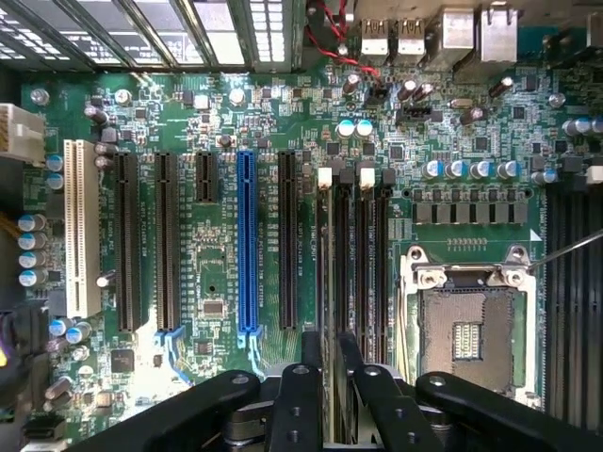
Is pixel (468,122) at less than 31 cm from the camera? Yes.
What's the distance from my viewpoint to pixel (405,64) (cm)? Looks like 19.0 cm.
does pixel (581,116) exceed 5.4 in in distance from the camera Yes.
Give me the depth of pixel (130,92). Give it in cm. 19.0 cm.
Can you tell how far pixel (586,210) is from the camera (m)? Around 0.197 m.
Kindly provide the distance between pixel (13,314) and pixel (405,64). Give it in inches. 8.9 in
